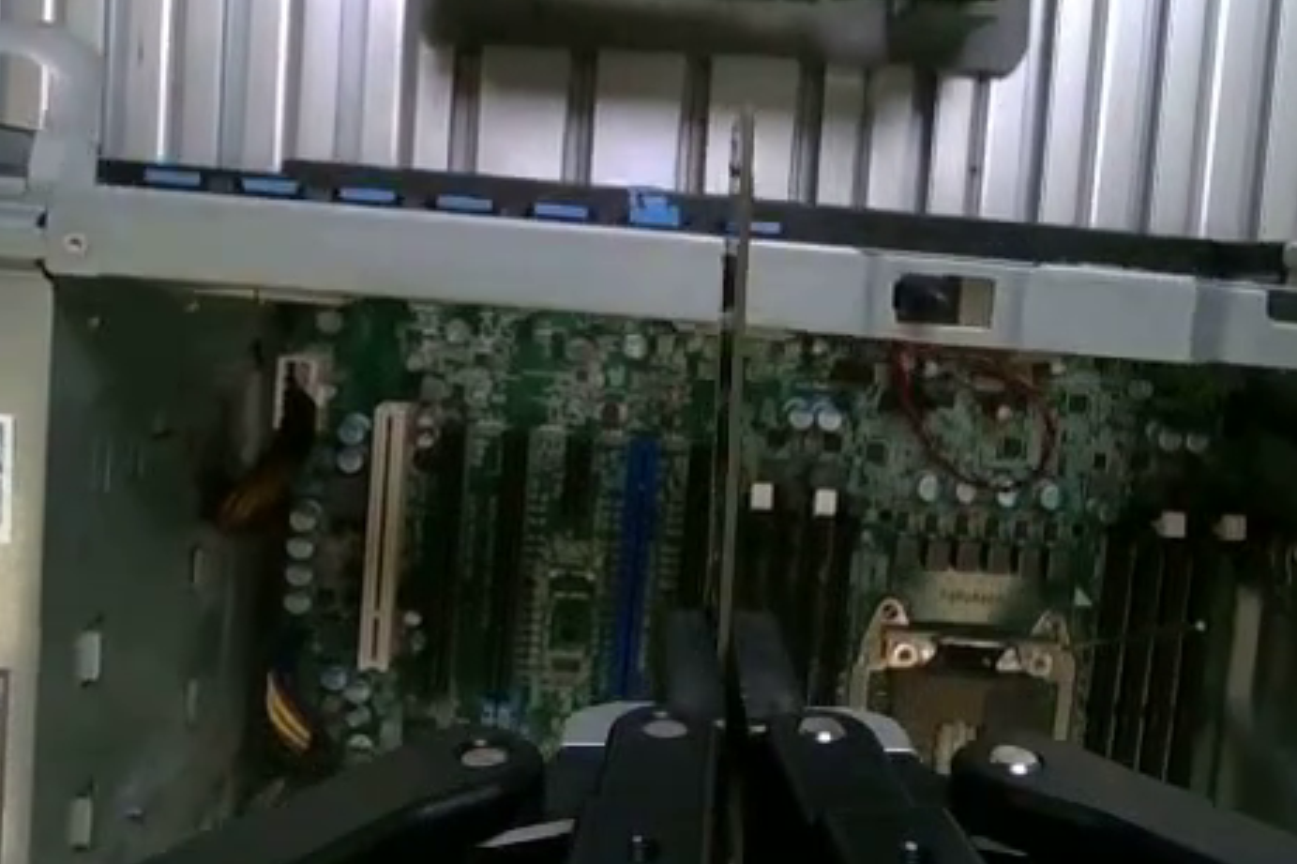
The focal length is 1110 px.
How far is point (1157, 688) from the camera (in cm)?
37.8
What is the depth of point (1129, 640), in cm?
37.6
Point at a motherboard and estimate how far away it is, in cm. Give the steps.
Pixel: (510, 479)
Edge pixels: (278, 533), (1119, 556)
Size in the image = √((1119 − 278)² + (556 − 533)²) = 841 px
Physical size ≈ 28.3 cm
Depth = focal length × physical size ÷ size in the image = 1110 × 28.3 ÷ 841 = 37.4 cm
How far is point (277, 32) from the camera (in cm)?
37.4
